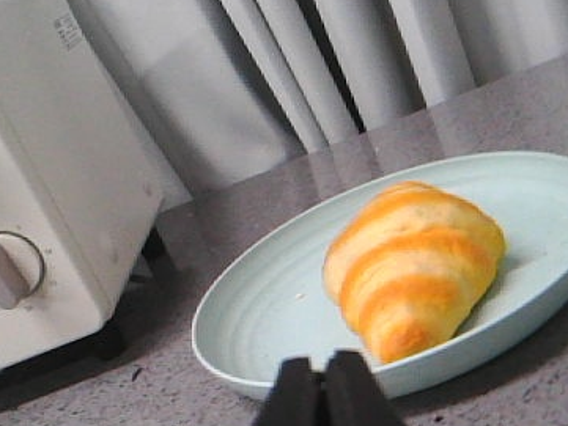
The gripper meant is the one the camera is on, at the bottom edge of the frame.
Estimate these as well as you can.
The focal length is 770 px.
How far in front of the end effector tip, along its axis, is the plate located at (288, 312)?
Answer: About 253 millimeters.
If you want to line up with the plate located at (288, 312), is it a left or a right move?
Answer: Left.
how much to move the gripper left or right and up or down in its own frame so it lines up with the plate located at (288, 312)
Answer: Left: 17 millimeters and down: 122 millimeters.
